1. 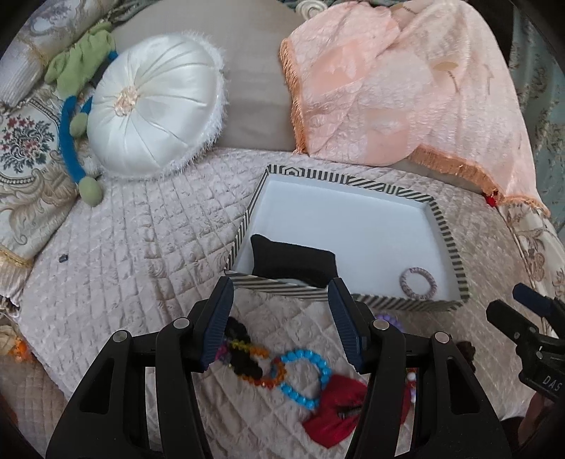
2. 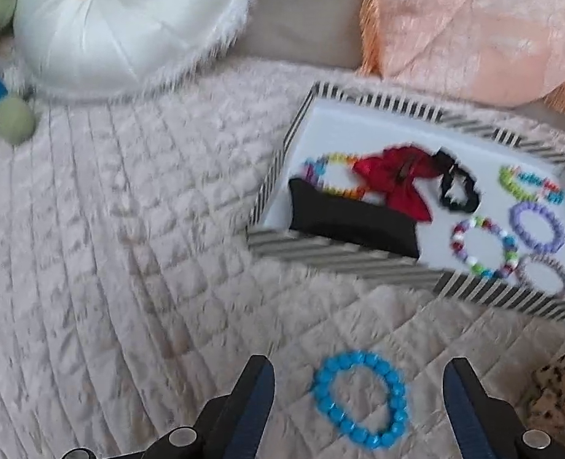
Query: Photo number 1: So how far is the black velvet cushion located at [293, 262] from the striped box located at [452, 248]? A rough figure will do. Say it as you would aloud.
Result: two hundred sixty-four millimetres
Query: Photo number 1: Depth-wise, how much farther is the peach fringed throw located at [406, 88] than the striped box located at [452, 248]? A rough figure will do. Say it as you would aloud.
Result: eighty-two millimetres
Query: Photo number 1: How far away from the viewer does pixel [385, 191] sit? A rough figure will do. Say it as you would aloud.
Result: three hundred seventy-one millimetres
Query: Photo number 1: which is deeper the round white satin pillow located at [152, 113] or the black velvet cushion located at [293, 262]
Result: the round white satin pillow
